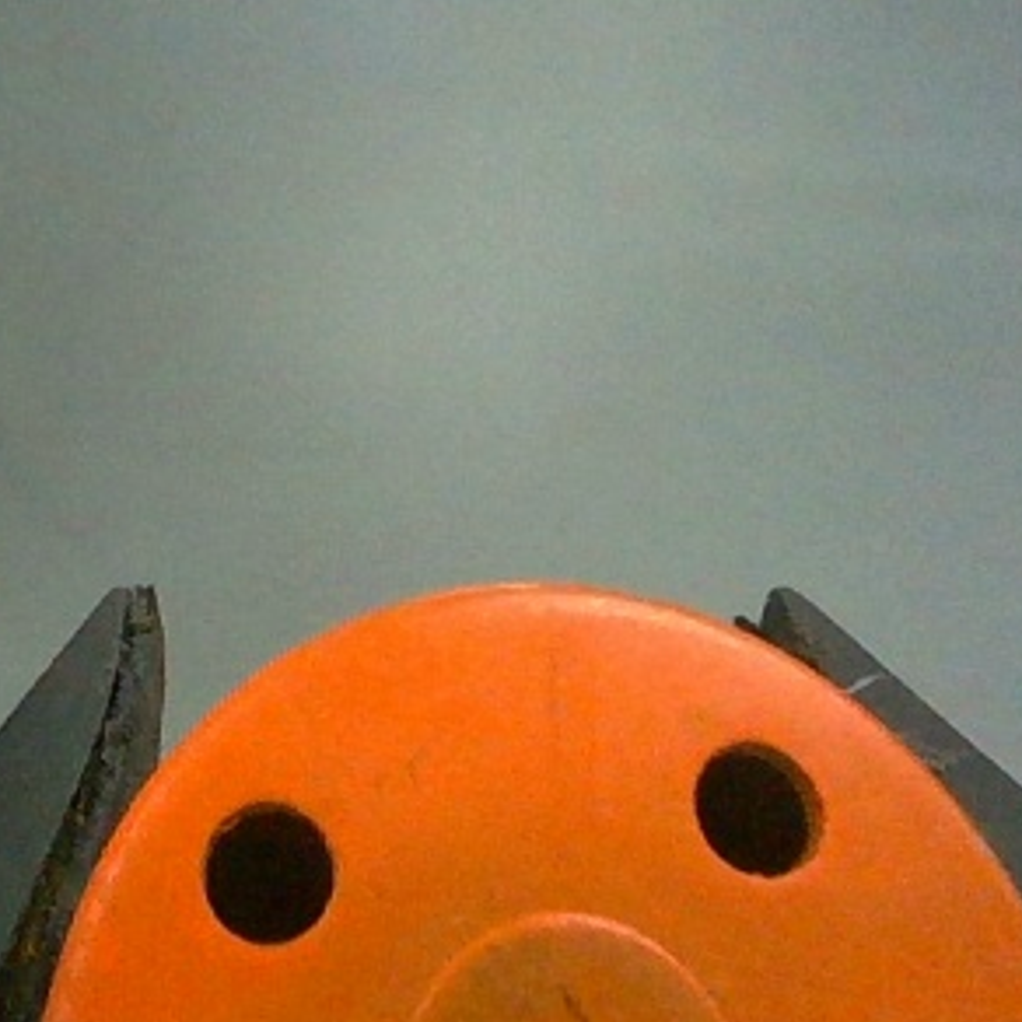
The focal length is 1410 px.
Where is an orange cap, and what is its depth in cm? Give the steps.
Pixel: (568, 894)
Edges: (103, 861), (995, 861)
Size in pixels = 995 - 103 = 892 px
Real size: about 4.2 cm
Depth = focal length * real size / size in pixels = 1410 * 4.2 / 892 = 6.6 cm
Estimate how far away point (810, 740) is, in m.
0.065
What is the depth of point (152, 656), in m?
0.122
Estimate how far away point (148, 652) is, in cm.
12.3
